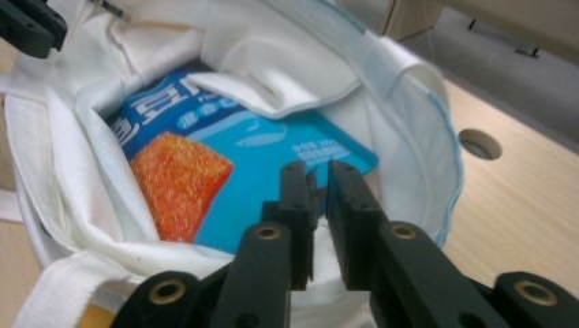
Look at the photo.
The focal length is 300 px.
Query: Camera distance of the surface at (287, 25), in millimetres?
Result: Its depth is about 217mm.
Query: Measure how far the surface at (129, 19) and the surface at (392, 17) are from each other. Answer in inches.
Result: Straight line: 68.8in.
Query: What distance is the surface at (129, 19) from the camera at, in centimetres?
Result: It's about 28.3cm away.
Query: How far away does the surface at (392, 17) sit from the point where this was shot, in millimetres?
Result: Approximately 1697mm.
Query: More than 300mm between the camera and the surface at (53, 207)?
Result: No.
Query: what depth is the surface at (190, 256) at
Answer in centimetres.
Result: Around 10.6cm.
